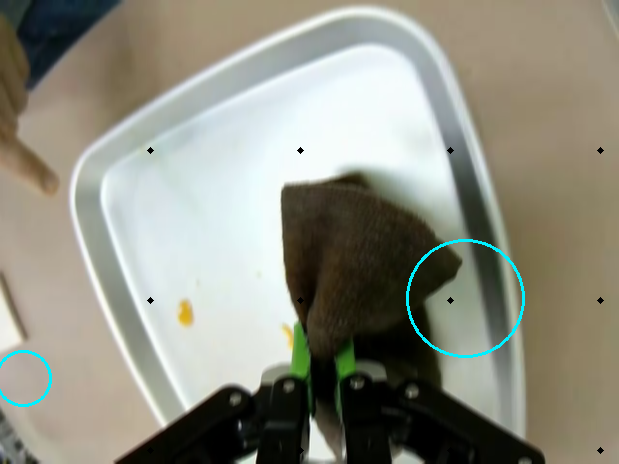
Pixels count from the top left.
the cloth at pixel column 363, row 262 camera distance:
12 cm
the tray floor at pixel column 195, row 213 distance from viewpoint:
24 cm
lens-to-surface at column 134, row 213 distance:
26 cm
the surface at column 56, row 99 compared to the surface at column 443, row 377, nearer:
The surface at column 443, row 377
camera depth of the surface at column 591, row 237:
17 cm
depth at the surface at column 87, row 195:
25 cm
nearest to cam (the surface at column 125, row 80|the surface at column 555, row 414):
The surface at column 555, row 414
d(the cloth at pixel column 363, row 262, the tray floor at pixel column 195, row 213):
16 cm
